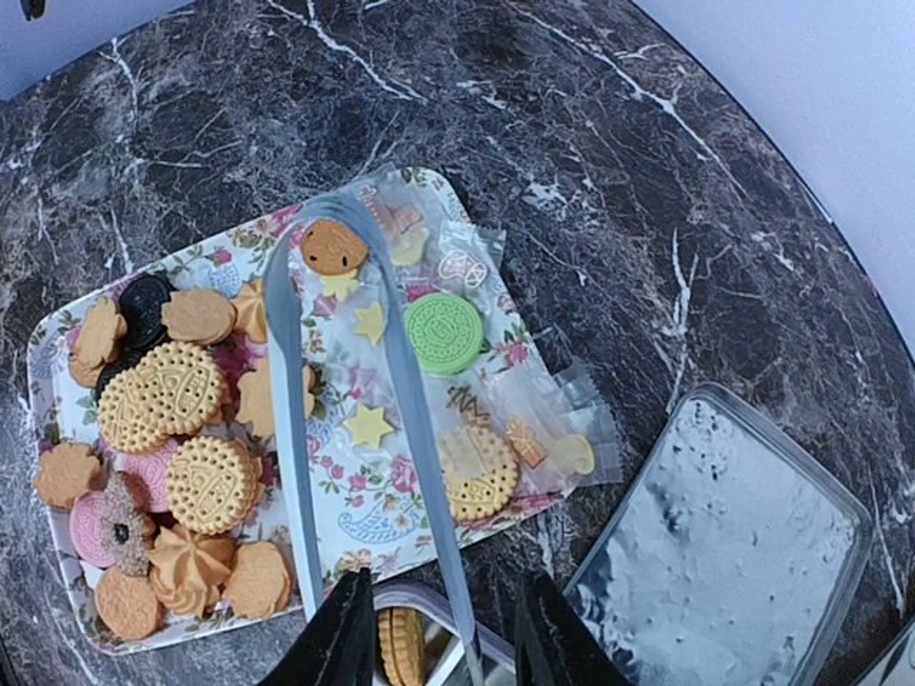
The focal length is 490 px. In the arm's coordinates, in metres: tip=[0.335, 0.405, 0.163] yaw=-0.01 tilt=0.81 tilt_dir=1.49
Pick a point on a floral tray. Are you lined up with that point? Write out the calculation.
Floral tray: at (373, 525)
Spot straight below the gripper: (426, 553)
Error right in the image ≈ -0.026 m
Error up in the image ≈ 0.014 m
Image right, in the arm's axes = (cos(yaw), sin(yaw)) = (cos(-0.01), sin(-0.01)) = (1.000, -0.010)
Image up, in the arm's axes = (-sin(yaw), cos(yaw)) = (0.010, 1.000)
Move = error right × image right + error up × image up = -0.026 × (1.000, -0.010) + 0.014 × (0.010, 1.000) = (-0.026, 0.014) m
Goal = tip + move = (0.335, 0.405) + (-0.026, 0.014) = (0.309, 0.419) m
Length of the move = √((-0.026)² + 0.014²) = 0.030 m
Lined up (within 0.02 m)? 0.030 ≥ 0.02, so no
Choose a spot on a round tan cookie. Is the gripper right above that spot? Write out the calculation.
Round tan cookie: at (129, 606)
Spot straight below the gripper: (426, 553)
Error right in the image ≈ -0.161 m
Error up in the image ≈ -0.045 m
Image right, in the arm's axes = (cos(yaw), sin(yaw)) = (cos(-0.01), sin(-0.01)) = (1.000, -0.010)
Image up, in the arm's axes = (-sin(yaw), cos(yaw)) = (0.010, 1.000)
Move = error right × image right + error up × image up = -0.161 × (1.000, -0.010) + (-0.045) × (0.010, 1.000) = (-0.161, -0.043) m
Goal = tip + move = (0.335, 0.405) + (-0.161, -0.043) = (0.174, 0.362) m
Length of the move = √((-0.161)² + (-0.043)²) = 0.167 m
Lined up (within 0.02 m)? 0.167 ≥ 0.02, so no
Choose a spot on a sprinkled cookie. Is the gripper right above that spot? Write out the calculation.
Sprinkled cookie: at (67, 468)
Spot straight below the gripper: (426, 553)
Error right in the image ≈ -0.204 m
Error up in the image ≈ 0.027 m
Image right, in the arm's axes = (cos(yaw), sin(yaw)) = (cos(-0.01), sin(-0.01)) = (1.000, -0.010)
Image up, in the arm's axes = (-sin(yaw), cos(yaw)) = (0.010, 1.000)
Move = error right × image right + error up × image up = -0.204 × (1.000, -0.010) + 0.027 × (0.010, 1.000) = (-0.204, 0.029) m
Goal = tip + move = (0.335, 0.405) + (-0.204, 0.029) = (0.131, 0.434) m
Length of the move = √((-0.204)² + 0.029²) = 0.206 m
Lined up (within 0.02 m)? 0.206 ≥ 0.02, so no
